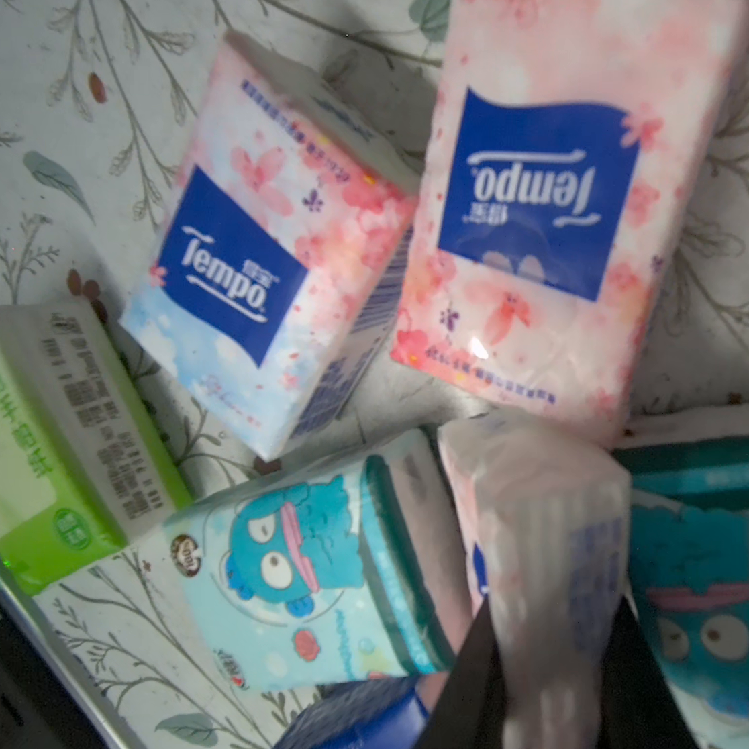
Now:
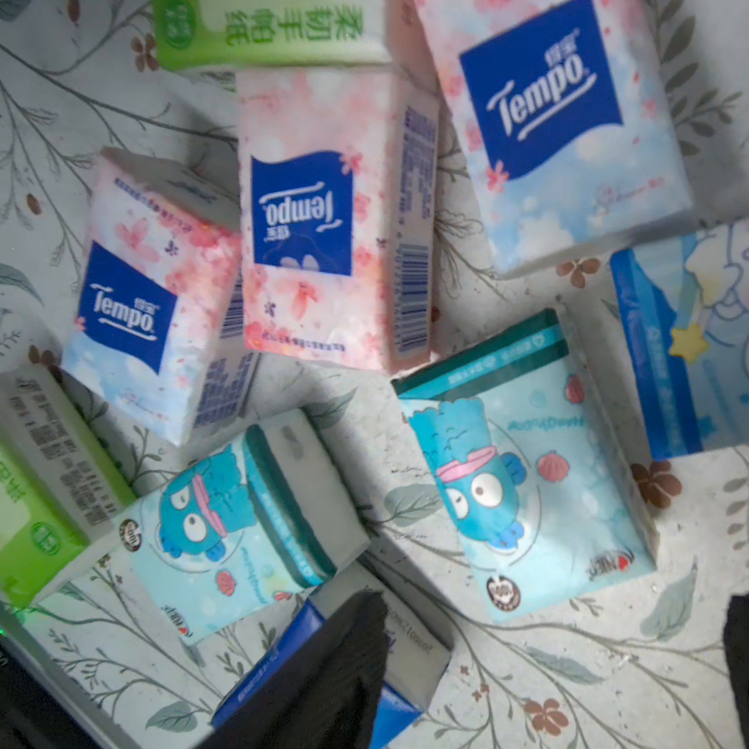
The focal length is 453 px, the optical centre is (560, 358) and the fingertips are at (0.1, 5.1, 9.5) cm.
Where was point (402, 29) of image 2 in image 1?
out of view
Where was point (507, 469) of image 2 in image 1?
out of view
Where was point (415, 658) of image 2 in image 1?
out of view
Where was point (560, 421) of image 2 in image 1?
out of view
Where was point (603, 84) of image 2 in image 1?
out of view
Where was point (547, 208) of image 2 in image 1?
out of view
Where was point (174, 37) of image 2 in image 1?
out of view
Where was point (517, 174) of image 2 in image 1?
out of view
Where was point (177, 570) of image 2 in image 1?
[243, 615]
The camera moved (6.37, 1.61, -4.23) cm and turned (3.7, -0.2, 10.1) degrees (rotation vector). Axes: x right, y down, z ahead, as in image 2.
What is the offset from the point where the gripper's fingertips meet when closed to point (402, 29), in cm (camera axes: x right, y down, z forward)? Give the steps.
Same point in image 1: out of view, so can't triangulate
Depth ~ 12.2 cm
Right of the camera ~ -4.3 cm
Down from the camera ~ -8.3 cm
Offset = (right, down, depth) - fingertips = (-4.3, -8.3, 12.2) - (0.1, 5.1, 9.5) = (-4.4, -13.4, 2.7) cm
Between the fingers? no
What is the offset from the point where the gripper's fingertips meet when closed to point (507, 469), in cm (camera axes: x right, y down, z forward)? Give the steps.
Same point in image 1: out of view, so can't triangulate
Depth ~ 12.6 cm
Right of the camera ~ -1.5 cm
Down from the camera ~ 2.9 cm
Offset = (right, down, depth) - fingertips = (-1.5, 2.9, 12.6) - (0.1, 5.1, 9.5) = (-1.6, -2.2, 3.1) cm
Between the fingers? no
